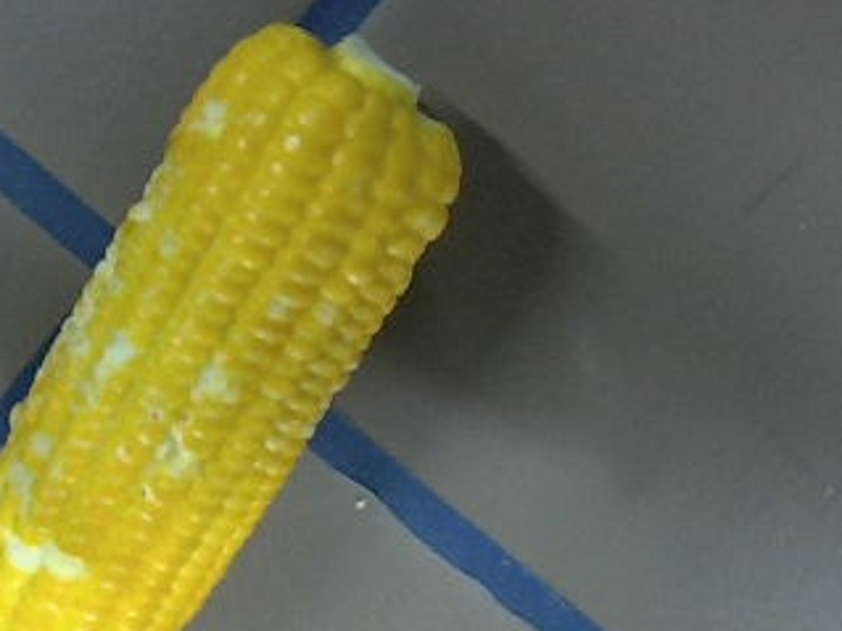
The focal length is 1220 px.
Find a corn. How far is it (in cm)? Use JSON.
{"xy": [183, 429], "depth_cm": 20.6}
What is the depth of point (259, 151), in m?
0.194
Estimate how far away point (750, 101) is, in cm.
23.4
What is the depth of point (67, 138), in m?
0.246
